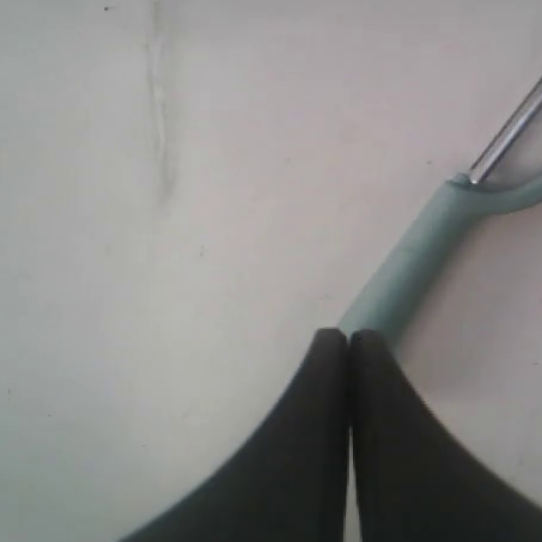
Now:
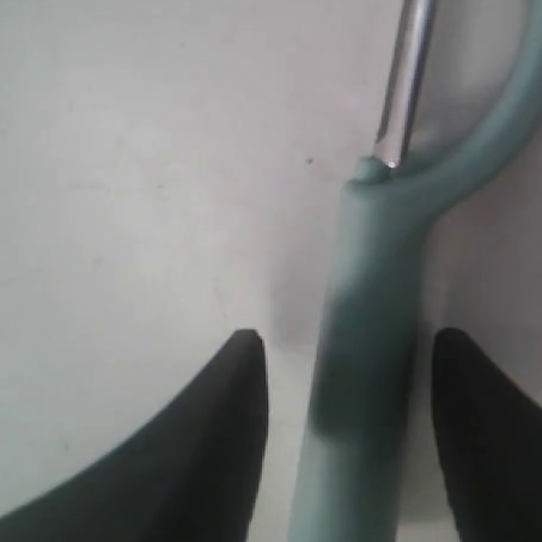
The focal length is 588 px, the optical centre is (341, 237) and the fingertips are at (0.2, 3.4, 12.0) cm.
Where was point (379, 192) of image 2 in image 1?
[463, 191]
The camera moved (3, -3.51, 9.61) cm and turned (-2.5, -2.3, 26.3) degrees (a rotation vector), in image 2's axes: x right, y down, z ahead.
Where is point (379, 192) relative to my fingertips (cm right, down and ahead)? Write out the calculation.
In image 1: (463, 191)
Lens distortion: small
Without the rotation = (463, 191) rotated by (2.5, 2.3, -26.3) degrees = (448, 110)
Disparity in y = 110 - 192 = -82 px
Pixels from centre = 110 - 237 = -127 px
Depth = (focal length × move down - pixels from centre × move ahead) / disparity = (588 × (-3.51) - (-127) × 9.61) / (-82) = (-2063.88 - (-1220.47)) / (-82) = -843.41 / (-82) = 10.3 cm
Right of the camera = (x - centre x) × depth / focal length = (379 - 341) × 10.3 / 588 = 0.7 cm
Down from the camera = (y - centre y) × depth / focal length = (192 - 237) × 10.3 / 588 = -0.8 cm
From the fingertips = (right, down, depth) - fingertips = (0.7, -0.8, 10.3) - (0.2, 3.4, 12.0) = (0.5, -4.2, -1.7) cm
Between the fingers? no
